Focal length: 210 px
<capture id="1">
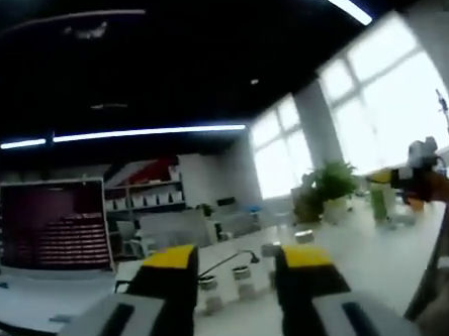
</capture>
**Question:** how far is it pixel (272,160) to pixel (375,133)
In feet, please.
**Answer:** 7.8 feet

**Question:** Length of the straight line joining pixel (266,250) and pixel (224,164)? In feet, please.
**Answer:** 18.5 feet

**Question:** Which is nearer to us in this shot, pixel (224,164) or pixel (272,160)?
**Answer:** pixel (272,160)

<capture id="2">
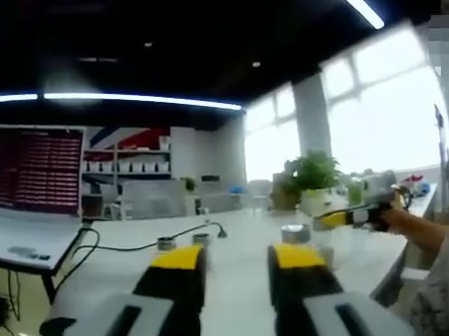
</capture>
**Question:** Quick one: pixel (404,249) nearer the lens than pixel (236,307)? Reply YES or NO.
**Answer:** NO

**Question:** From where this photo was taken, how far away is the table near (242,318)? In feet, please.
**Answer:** 0.9 feet

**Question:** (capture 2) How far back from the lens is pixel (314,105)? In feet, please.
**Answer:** 10.0 feet

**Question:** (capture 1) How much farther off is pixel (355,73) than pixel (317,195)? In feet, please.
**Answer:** 3.5 feet

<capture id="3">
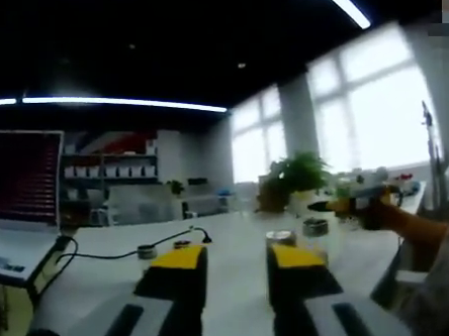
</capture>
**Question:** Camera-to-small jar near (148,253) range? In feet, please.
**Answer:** 1.3 feet

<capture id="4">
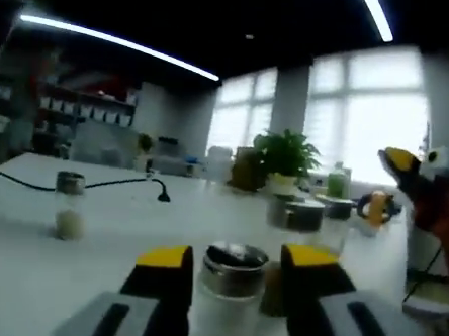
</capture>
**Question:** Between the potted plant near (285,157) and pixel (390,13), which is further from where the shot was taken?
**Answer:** pixel (390,13)

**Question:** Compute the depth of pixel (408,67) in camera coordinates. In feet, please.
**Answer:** 5.1 feet

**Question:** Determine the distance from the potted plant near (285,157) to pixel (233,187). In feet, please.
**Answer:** 1.2 feet

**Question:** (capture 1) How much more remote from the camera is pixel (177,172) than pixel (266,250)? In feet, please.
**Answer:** 16.6 feet

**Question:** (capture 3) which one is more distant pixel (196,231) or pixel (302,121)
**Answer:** pixel (302,121)

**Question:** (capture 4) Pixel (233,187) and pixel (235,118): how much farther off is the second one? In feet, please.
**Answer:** 9.4 feet

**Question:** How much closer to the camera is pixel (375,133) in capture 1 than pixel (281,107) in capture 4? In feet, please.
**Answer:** 3.3 feet

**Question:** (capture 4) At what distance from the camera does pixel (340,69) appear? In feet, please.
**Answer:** 7.8 feet

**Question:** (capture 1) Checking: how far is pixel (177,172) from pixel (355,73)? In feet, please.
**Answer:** 15.5 feet

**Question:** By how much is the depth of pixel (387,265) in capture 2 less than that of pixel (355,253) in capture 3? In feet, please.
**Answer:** 0.4 feet

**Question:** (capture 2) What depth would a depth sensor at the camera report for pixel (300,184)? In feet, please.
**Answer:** 3.9 feet

